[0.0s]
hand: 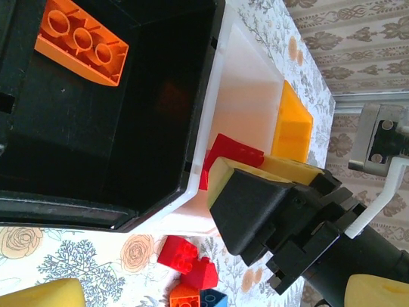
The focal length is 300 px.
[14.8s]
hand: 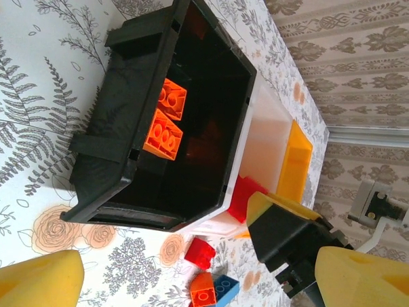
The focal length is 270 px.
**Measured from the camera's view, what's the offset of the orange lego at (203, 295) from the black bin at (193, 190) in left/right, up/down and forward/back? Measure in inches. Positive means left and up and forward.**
-0.5, -6.1, +3.9

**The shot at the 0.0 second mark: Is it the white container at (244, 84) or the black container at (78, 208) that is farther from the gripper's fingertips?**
white container

